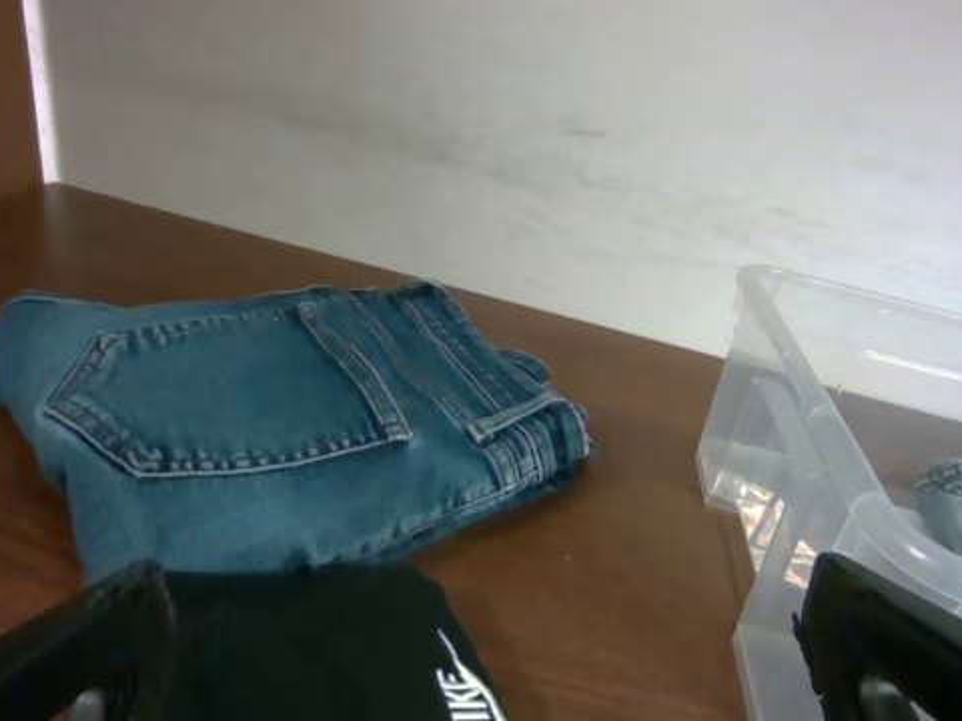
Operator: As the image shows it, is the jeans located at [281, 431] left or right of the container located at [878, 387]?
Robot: Left
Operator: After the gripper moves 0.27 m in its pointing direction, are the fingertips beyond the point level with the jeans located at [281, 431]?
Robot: Yes
